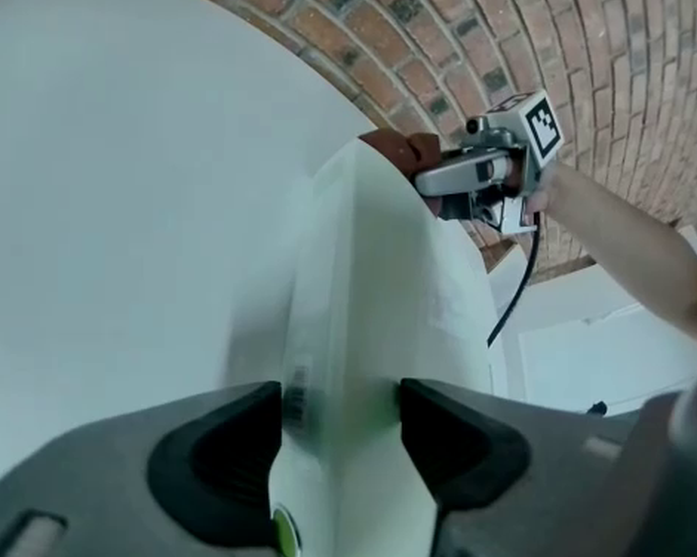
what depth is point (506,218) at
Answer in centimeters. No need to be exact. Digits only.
23

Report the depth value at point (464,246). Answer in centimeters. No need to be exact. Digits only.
60

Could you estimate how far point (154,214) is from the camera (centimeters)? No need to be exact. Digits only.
9

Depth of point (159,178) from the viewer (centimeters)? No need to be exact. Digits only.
10

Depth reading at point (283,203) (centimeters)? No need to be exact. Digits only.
16

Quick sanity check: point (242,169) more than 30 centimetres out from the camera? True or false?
False.

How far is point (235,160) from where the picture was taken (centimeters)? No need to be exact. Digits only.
14

